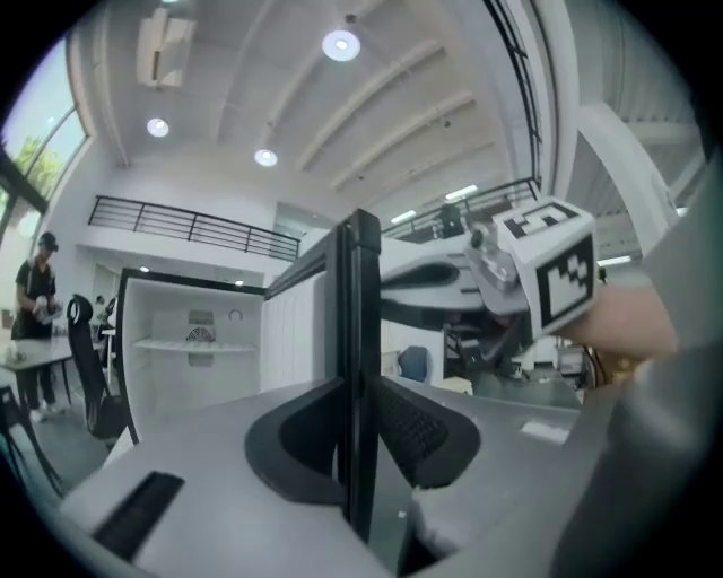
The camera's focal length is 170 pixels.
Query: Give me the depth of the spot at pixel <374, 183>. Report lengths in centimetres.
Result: around 583.7 centimetres
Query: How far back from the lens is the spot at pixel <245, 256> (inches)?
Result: around 161.1 inches
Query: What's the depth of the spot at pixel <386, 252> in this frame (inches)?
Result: around 101.9 inches
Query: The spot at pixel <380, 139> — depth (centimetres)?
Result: around 418.1 centimetres
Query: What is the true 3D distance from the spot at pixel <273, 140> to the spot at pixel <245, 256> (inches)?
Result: around 144.6 inches
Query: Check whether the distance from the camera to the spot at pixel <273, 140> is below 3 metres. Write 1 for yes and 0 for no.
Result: 0
